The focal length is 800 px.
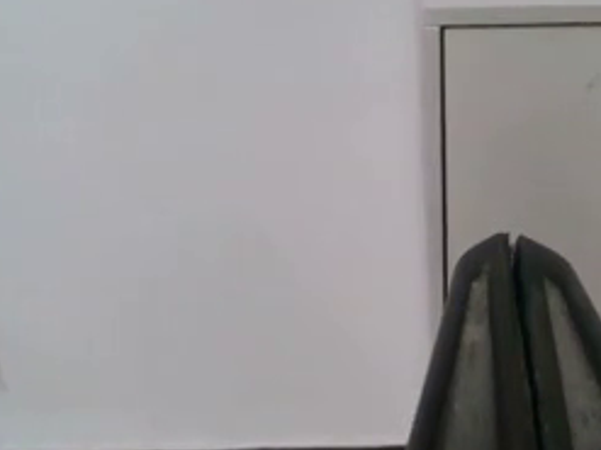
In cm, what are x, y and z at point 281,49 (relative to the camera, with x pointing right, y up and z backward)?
(-1.3, 14.4, -69.1)

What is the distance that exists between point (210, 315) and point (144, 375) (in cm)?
12.6

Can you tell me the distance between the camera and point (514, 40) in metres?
0.383

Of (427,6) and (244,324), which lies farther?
(244,324)

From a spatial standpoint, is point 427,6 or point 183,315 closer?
point 427,6

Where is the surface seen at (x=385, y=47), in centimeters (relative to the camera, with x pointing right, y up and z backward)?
(7.3, 14.7, -67.7)

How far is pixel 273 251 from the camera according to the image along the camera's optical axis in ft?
2.658

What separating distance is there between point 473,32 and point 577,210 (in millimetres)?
121

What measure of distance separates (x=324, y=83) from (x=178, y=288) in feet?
0.911

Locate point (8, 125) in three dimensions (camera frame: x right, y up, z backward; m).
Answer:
(-0.249, 0.085, -0.766)

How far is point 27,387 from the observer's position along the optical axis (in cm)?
96.0

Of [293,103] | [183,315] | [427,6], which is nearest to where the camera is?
[427,6]

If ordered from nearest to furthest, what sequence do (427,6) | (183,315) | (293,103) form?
1. (427,6)
2. (293,103)
3. (183,315)

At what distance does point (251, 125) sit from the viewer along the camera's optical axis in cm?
73.4

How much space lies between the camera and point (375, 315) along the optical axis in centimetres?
84.3

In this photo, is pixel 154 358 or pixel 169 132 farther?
pixel 154 358

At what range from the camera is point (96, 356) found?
0.920m

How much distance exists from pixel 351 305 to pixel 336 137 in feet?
0.647

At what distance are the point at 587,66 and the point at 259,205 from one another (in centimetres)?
43.7

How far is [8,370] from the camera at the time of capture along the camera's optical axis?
0.947 m

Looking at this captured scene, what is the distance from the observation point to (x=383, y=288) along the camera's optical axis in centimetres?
82.2

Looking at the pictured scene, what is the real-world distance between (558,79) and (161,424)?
0.721 meters

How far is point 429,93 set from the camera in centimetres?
39.8
